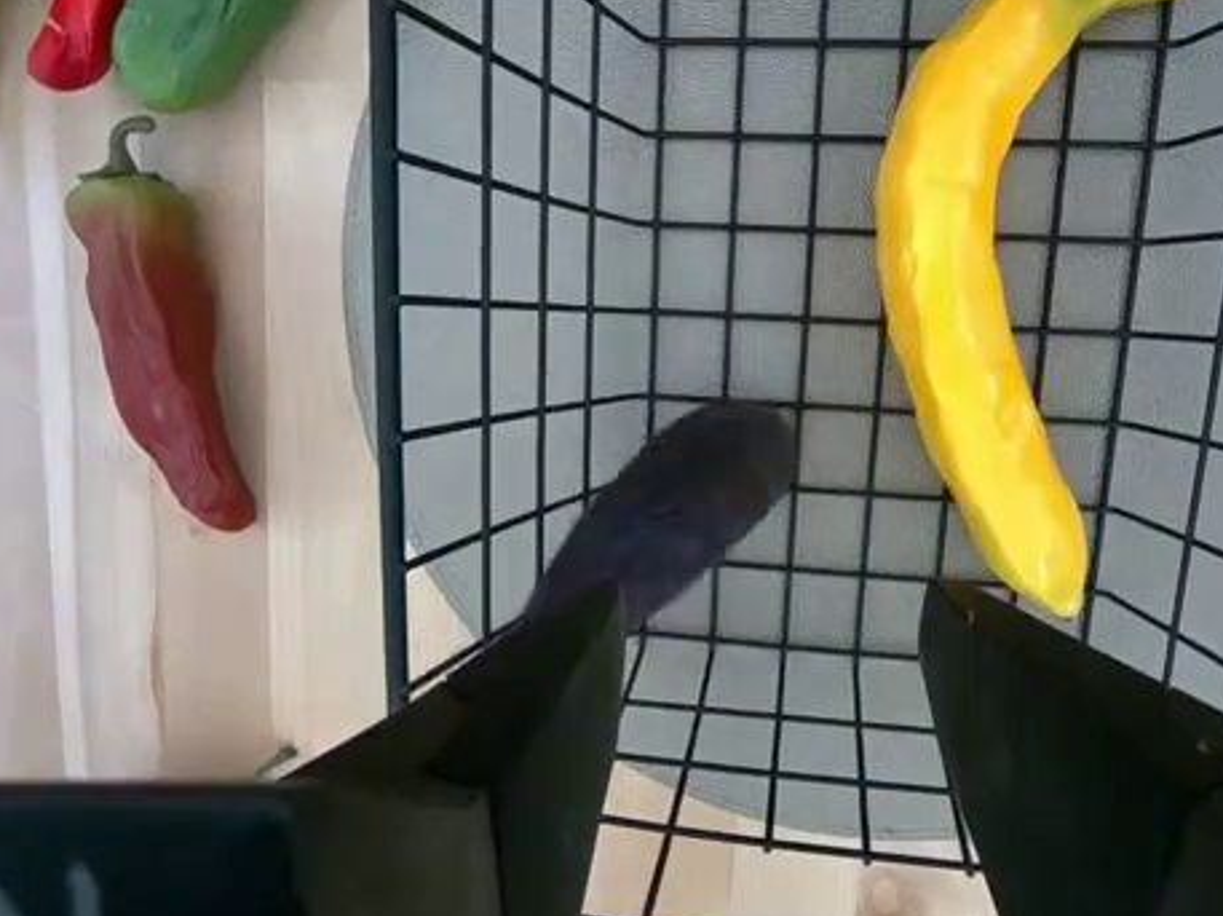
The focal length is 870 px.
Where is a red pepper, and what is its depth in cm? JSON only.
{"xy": [127, 207], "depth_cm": 27.3}
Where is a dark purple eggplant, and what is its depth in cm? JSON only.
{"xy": [745, 456], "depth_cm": 24.8}
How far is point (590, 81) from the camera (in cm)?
28.9
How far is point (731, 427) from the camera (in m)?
0.26
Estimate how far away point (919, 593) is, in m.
0.30
